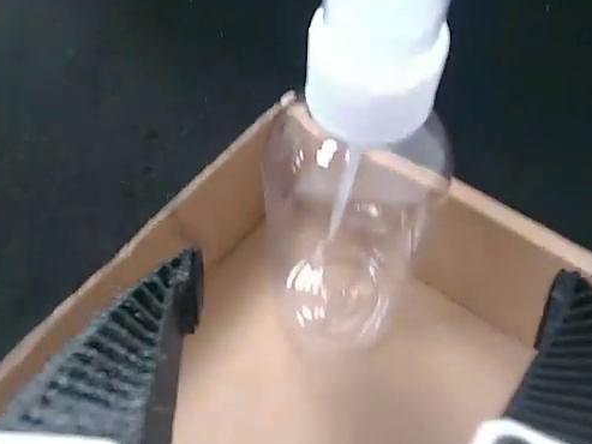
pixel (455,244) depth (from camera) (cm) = 16.0
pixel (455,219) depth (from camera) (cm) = 15.2
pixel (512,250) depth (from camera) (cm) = 14.7
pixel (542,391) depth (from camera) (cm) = 8.7
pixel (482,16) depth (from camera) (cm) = 25.5
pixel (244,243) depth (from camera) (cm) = 19.4
